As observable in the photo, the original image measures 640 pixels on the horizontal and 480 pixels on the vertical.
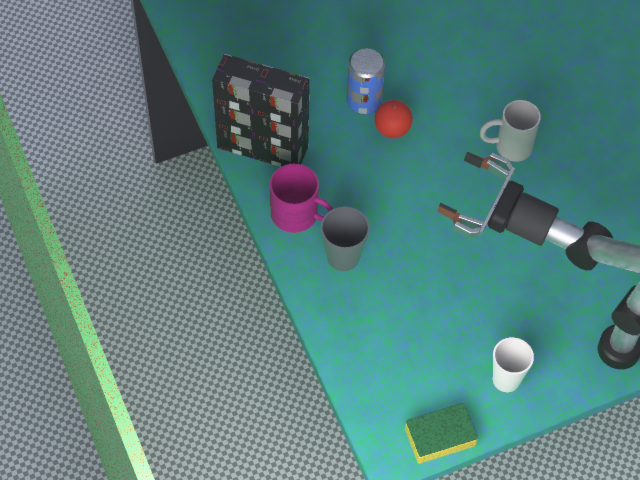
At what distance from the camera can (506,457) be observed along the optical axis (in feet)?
10.518

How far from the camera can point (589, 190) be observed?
2782 mm

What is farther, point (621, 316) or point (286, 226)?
point (286, 226)

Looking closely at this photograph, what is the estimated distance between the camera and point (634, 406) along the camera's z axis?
10.723ft

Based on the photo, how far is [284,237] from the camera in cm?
272.3

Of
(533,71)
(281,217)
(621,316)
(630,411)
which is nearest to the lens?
(621,316)

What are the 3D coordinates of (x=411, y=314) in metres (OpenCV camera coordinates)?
(0.158, 0.128, 2.651)

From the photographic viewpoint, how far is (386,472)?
98.70 inches

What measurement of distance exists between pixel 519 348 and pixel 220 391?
3.009 feet

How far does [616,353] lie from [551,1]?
0.776m

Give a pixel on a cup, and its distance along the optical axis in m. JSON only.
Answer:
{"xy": [344, 237], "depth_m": 2.703}

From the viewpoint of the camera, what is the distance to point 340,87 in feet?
9.470

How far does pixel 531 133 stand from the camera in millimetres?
2740

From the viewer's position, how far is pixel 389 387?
2.582m

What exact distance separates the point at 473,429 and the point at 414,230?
40.5 cm

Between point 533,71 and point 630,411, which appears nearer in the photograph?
point 533,71

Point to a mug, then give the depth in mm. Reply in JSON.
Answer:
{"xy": [295, 198], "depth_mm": 2759}

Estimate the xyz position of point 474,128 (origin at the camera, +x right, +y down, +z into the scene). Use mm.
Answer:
(286, -206, 2845)

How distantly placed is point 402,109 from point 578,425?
2.858ft
